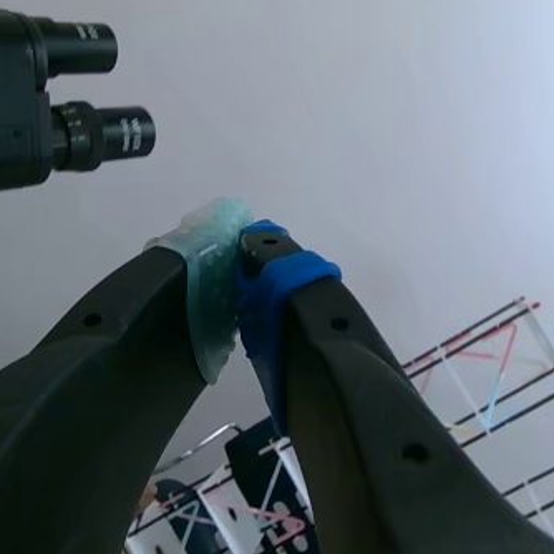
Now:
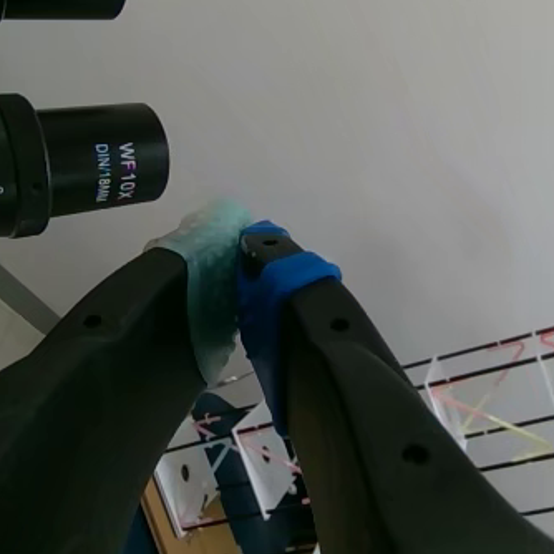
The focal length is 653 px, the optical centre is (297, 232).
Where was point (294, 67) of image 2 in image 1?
[200, 163]
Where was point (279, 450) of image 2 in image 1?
[242, 509]
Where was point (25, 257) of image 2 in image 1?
out of view
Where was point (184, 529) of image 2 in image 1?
out of view
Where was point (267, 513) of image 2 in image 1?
out of view
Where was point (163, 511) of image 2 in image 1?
out of view
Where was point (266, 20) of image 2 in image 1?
[171, 128]
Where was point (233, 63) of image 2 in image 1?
[148, 168]
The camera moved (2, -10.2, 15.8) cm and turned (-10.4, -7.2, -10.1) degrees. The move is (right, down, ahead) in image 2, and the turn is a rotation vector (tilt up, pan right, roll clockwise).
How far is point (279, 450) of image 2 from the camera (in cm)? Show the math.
In image 1: (242, 509)
Lens distortion: small
Without the rotation = (242, 509) rotated by (10.4, 7.2, 10.1) degrees = (290, 371)
Shift in y = 371 − 450 = -79 px
Pixels from centre = 371 − 232 = 139 px
Depth = (focal length × move down − pixels from centre × move ahead) ÷ shift = (653 × (-10.2) − 139 × 15.8) ÷ (-79) = (-6660.6 − 2196.2) ÷ (-79) = -8856.8 ÷ (-79) = 112.1 cm
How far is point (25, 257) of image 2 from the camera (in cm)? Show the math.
In image 1: out of view, so can't triangulate
Depth by eye ≈ 138.5 cm
